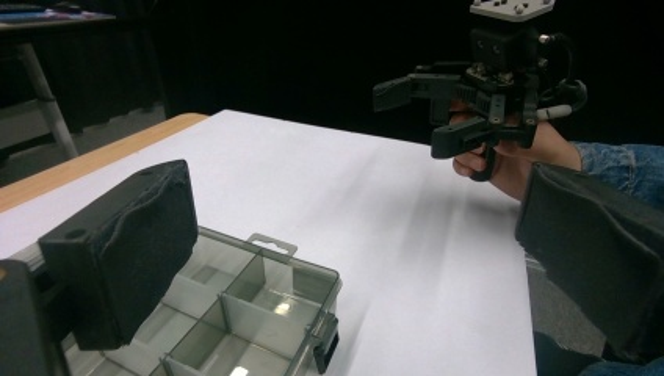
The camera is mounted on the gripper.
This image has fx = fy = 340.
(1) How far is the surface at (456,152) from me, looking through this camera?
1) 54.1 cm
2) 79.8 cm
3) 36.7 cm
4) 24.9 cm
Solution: 4)
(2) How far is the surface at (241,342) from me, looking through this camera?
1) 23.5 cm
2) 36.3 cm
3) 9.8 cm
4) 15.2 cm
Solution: 1)
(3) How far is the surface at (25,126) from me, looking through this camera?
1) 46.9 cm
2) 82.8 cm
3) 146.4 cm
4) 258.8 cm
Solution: 3)
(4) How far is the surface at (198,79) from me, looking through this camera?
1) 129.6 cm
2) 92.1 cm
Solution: 1)
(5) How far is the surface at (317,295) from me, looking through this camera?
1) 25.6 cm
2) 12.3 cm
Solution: 1)
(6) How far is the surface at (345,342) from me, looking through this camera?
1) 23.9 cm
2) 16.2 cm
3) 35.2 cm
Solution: 1)
